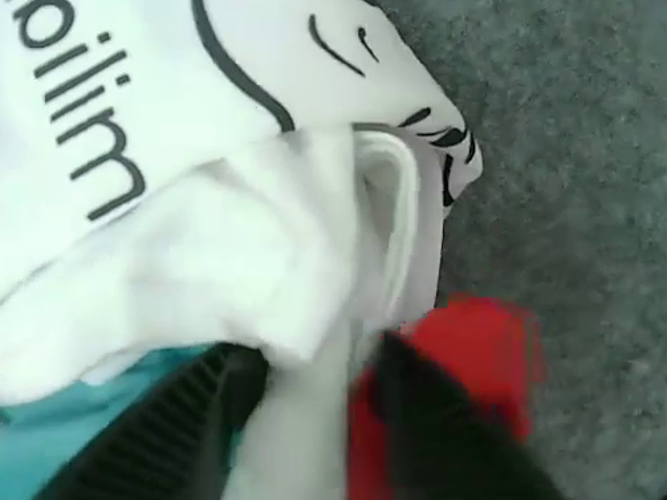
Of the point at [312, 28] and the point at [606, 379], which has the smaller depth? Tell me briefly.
The point at [312, 28], by the look of it.
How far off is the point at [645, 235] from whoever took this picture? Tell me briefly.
It's roughly 0.267 m from the lens.
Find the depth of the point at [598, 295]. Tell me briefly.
Estimated at 0.266 m.
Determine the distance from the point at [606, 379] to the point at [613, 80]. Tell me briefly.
Roughly 0.128 m.
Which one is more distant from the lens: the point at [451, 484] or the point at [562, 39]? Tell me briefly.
That's the point at [562, 39].
